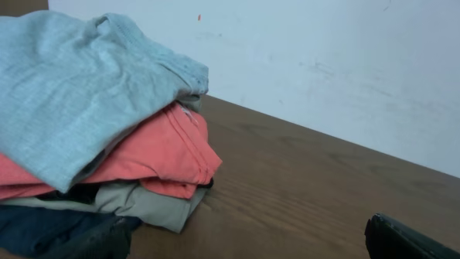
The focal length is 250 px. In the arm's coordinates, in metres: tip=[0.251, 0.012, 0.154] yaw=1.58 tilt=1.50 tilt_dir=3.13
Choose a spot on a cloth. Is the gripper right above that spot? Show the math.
Cloth: pixel (90, 76)
Where the gripper would land: below the picture
Error right in the picture ~ -0.139 m
Error up in the picture ~ 0.154 m
Picture right, in the arm's axes = (cos(yaw), sin(yaw)) = (cos(1.58), sin(1.58)) = (-0.009, 1.000)
Picture up, in the arm's axes = (-sin(yaw), cos(yaw)) = (-1.000, -0.009)
Move = error right * picture right + error up * picture up = -0.139 * (-0.009, 1.000) + 0.154 * (-1.000, -0.009) = (-0.153, -0.140) m
Target = tip + move = (0.251, 0.012) + (-0.153, -0.140) = (0.098, -0.128) m
Length of the move = sqrt((-0.153)**2 + (-0.140)**2) = 0.207 m
Lined up (within 0.02 m)? 0.207 >= 0.02, so no
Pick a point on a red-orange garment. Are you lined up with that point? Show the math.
Red-orange garment: pixel (164, 155)
Where the gripper would land: below the picture
Error right in the picture ~ -0.059 m
Error up in the picture ~ 0.133 m
Picture right, in the arm's axes = (cos(yaw), sin(yaw)) = (cos(1.58), sin(1.58)) = (-0.009, 1.000)
Picture up, in the arm's axes = (-sin(yaw), cos(yaw)) = (-1.000, -0.009)
Move = error right * picture right + error up * picture up = -0.059 * (-0.009, 1.000) + 0.133 * (-1.000, -0.009) = (-0.132, -0.060) m
Target = tip + move = (0.251, 0.012) + (-0.132, -0.060) = (0.119, -0.048) m
Length of the move = sqrt((-0.132)**2 + (-0.060)**2) = 0.145 m
Lined up (within 0.02 m)? 0.145 >= 0.02, so no
